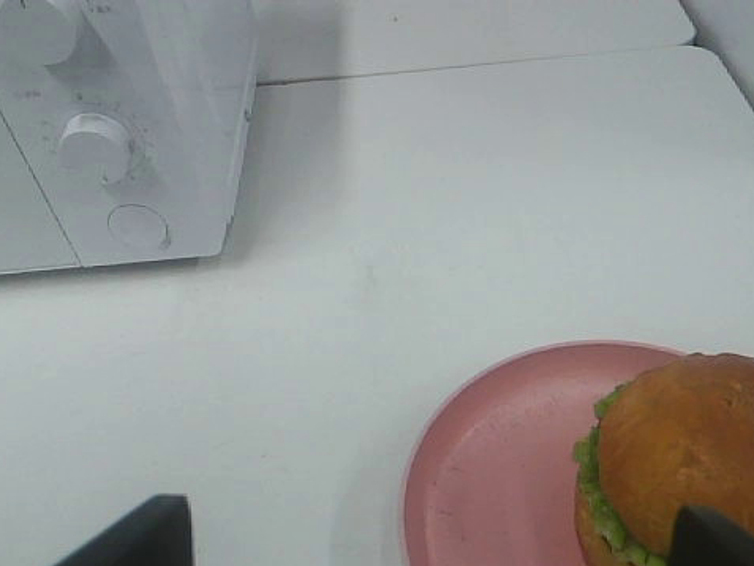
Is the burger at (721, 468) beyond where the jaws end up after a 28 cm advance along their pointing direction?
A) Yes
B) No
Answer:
B)
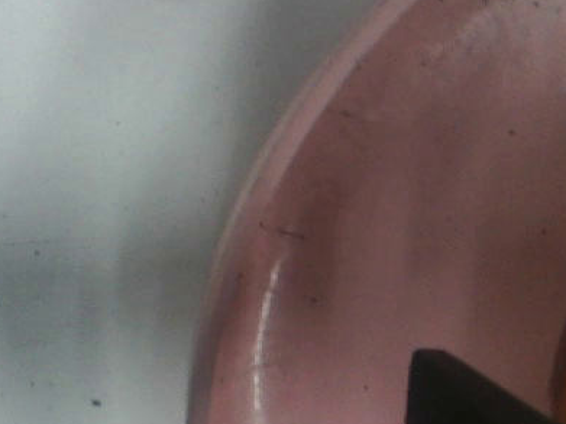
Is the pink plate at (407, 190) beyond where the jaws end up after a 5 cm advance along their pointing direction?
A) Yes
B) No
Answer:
B)
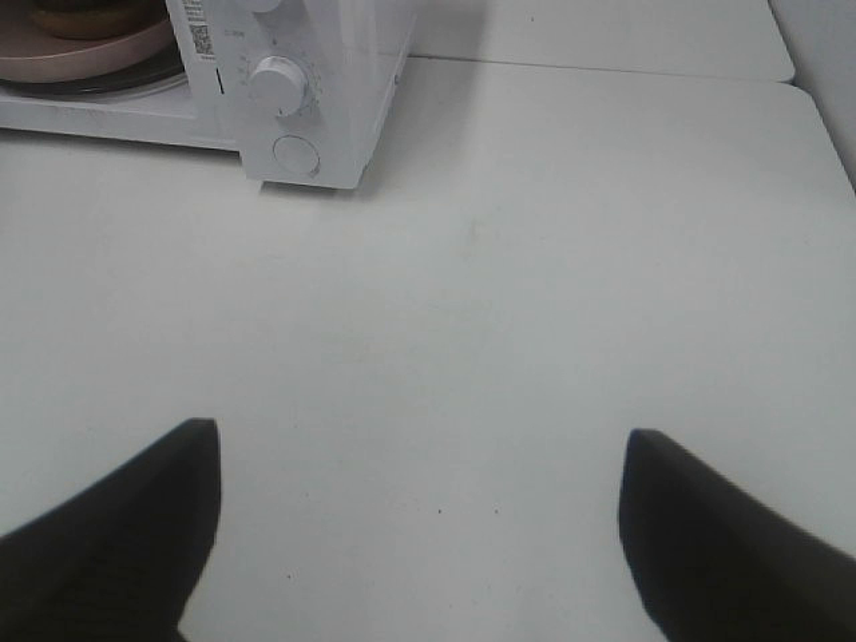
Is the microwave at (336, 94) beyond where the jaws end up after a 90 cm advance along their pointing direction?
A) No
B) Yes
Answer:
A)
